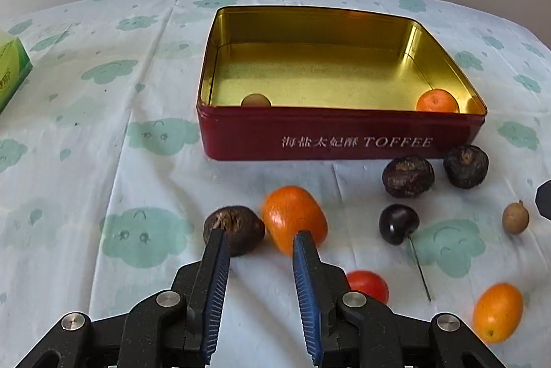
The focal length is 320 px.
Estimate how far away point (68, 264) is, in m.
0.177
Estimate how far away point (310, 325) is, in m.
0.075
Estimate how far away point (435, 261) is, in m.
0.184
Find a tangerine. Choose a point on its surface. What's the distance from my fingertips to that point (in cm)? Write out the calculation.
Where the fingertips would meet: pixel (259, 239), depth ≈ 13.1 cm
Tangerine: pixel (292, 211), depth ≈ 16.9 cm
Ahead = object depth − fingertip depth = 16.9 − 13.1 = 3.8 cm
Right of the fingertips ≈ 1.8 cm
Down from the fingertips ≈ -0.5 cm
Straight-line distance = √(ahead² + right² + down²) = √(3.8² + 1.8² + (-0.5)²) = 4.2 cm
